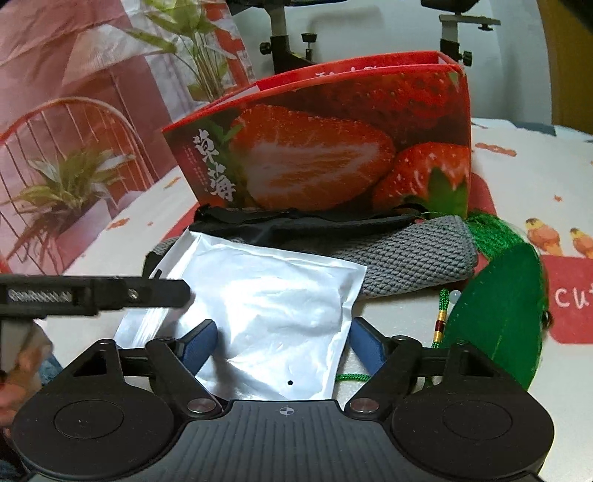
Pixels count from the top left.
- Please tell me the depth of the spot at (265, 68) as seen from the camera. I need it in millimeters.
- About 915 mm.
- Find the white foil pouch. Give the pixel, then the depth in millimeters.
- (267, 297), 150 mm
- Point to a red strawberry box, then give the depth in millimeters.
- (334, 149), 208 mm
